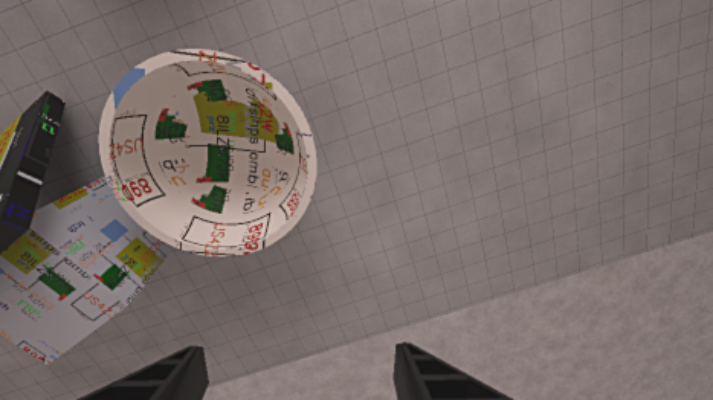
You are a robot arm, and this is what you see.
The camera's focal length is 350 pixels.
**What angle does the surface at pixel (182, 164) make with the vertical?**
43°

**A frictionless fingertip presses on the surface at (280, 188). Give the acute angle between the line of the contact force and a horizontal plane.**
35°

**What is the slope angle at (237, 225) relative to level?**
66°

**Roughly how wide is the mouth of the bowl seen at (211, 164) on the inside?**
9.0 centimeters

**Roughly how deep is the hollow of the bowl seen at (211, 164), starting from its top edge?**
4.7 centimeters

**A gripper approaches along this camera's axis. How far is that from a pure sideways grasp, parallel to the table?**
69°

